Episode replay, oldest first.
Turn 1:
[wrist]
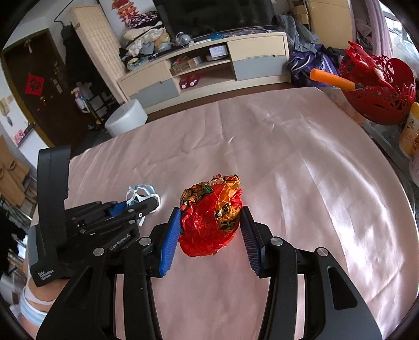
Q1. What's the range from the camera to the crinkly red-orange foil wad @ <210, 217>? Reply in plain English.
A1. I'd say 10.5 cm.

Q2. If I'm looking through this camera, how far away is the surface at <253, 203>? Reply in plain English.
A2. 17.1 cm from the camera.

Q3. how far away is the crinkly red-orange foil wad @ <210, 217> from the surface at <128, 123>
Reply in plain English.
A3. It's about 115.4 cm.

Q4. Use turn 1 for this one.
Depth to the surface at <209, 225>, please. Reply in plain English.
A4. Its depth is about 10.6 cm.

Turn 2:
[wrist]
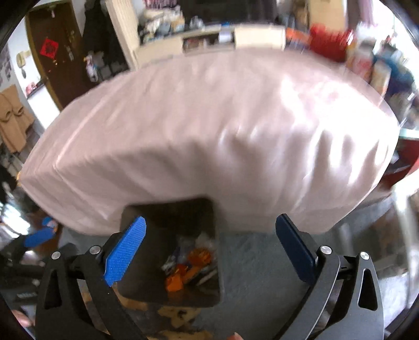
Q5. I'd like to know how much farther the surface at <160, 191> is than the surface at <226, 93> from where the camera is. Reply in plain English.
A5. Just about 4.4 cm.

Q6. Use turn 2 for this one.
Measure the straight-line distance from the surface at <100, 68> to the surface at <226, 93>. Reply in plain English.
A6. Around 235.8 cm, point to point.

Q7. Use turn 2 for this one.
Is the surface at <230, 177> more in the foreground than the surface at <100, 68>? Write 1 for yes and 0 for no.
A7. 1

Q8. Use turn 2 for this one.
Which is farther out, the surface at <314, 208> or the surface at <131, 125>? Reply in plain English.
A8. Farther: the surface at <314, 208>

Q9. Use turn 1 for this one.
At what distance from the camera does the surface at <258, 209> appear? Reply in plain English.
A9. The depth is 16.5 cm.

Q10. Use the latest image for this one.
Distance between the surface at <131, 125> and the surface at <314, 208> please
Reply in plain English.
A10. Straight line: 31.2 cm.

